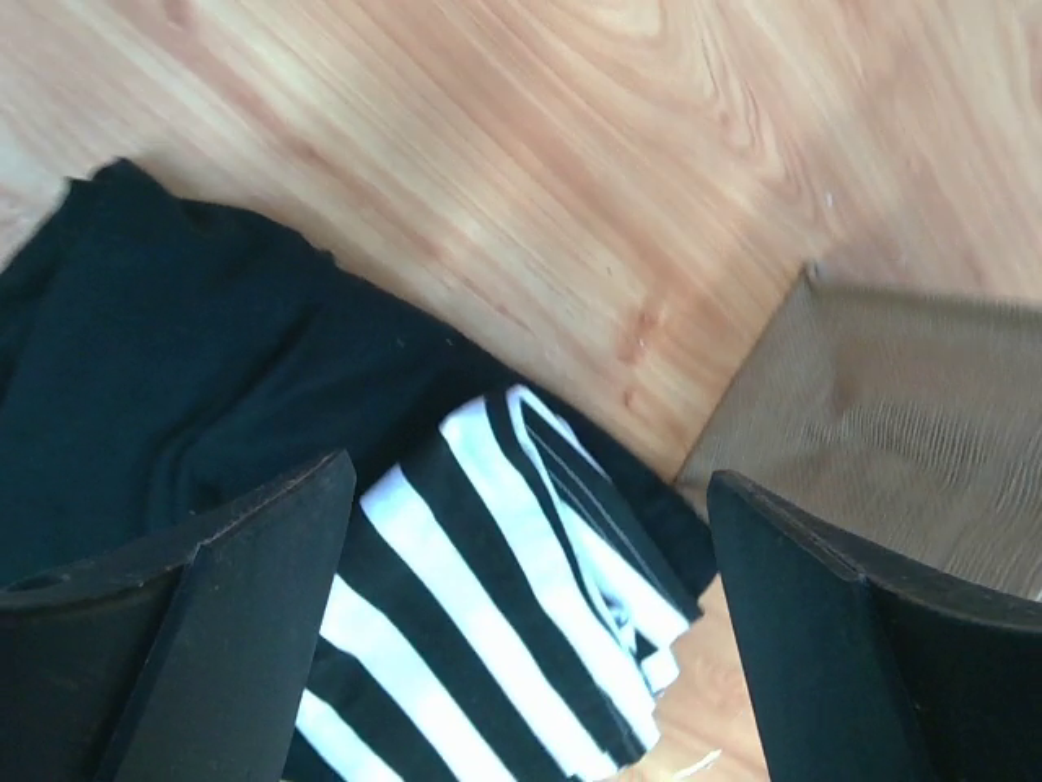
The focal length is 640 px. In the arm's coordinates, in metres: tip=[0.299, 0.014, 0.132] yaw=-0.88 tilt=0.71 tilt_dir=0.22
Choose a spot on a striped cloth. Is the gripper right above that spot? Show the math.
Striped cloth: at (500, 626)
Spot straight below the gripper: (440, 386)
Gap right in the picture ≈ 0.022 m
Gap up in the picture ≈ -0.102 m
Picture right, in the arm's axes = (cos(yaw), sin(yaw)) = (cos(-0.88), sin(-0.88)) = (0.637, -0.771)
Picture up, in the arm's axes = (-sin(yaw), cos(yaw)) = (0.771, 0.637)
Move = gap right × picture right + gap up × picture up = 0.022 × (0.637, -0.771) + (-0.102) × (0.771, 0.637) = (-0.065, -0.082) m
Target = tip + move = (0.299, 0.014) + (-0.065, -0.082) = (0.234, -0.068) m
Distance to move = √((-0.065)² + (-0.082)²) = 0.105 m
Lined up (within 0.02 m)? 0.105 ≥ 0.02, so no
